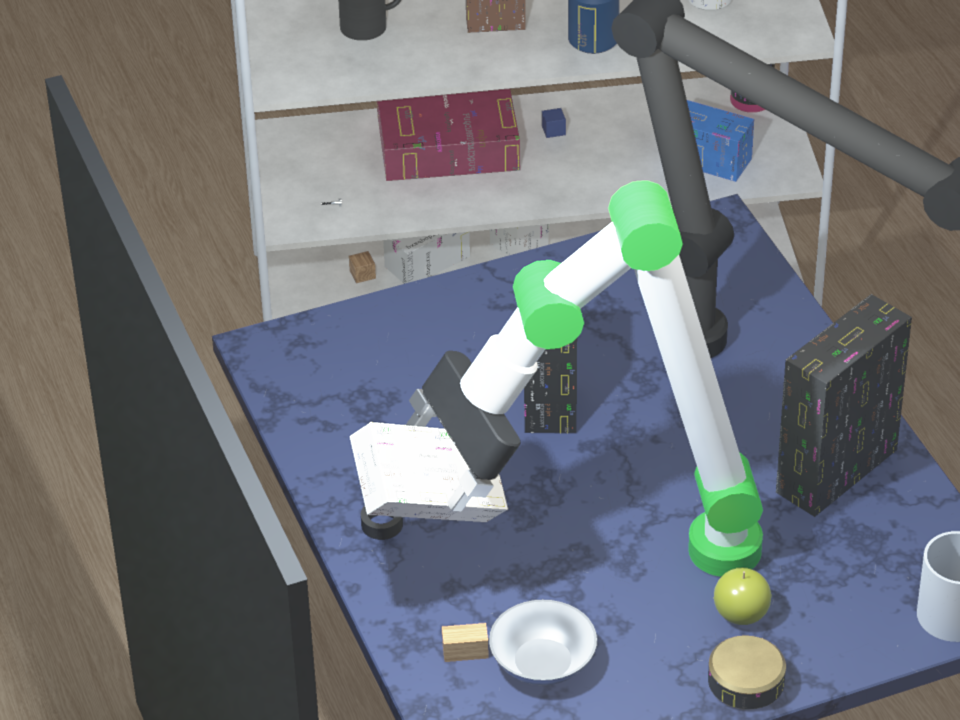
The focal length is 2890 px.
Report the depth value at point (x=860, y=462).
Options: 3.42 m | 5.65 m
3.42 m

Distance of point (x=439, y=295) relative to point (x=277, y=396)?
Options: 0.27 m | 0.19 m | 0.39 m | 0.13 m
0.27 m

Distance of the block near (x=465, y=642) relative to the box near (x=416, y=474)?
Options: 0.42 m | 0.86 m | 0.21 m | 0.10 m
0.21 m

